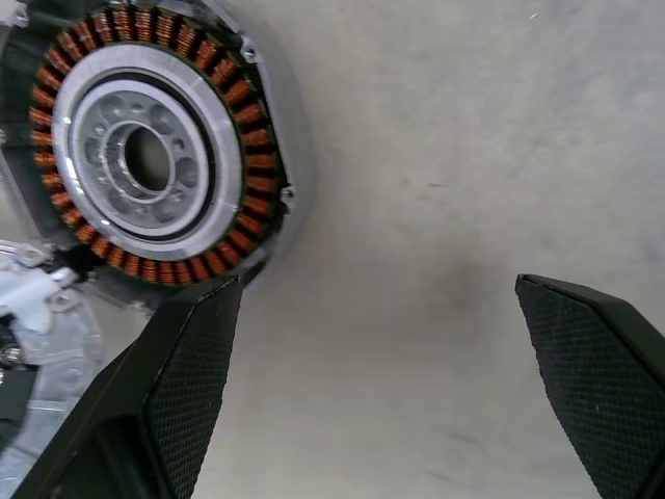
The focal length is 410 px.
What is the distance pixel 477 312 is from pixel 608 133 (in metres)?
0.060

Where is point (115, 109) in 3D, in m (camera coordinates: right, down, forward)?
(-0.064, -0.042, 0.120)

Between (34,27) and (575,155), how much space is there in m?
0.155

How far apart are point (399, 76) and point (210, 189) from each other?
6.2 centimetres

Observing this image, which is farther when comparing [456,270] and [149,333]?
[456,270]

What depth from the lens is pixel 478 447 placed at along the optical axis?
0.143m

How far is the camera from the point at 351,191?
0.125 m

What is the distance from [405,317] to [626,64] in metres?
0.090

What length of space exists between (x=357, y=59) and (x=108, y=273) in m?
0.109

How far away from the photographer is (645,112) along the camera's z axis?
0.101m

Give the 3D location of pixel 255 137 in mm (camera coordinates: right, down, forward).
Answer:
(-22, -32, 114)

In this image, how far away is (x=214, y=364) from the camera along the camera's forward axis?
0.263 ft

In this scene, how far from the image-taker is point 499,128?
112mm

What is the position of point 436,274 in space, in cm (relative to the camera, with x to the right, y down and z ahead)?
(3.2, 0.7, 12.8)

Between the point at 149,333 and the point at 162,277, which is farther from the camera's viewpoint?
the point at 162,277

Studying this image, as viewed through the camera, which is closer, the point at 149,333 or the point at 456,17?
the point at 149,333

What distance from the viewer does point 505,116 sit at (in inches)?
4.35

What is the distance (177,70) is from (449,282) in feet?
0.326

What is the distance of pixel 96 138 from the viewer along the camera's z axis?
0.412ft

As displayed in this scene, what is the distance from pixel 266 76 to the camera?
11.1cm

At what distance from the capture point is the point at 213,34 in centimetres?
10.5
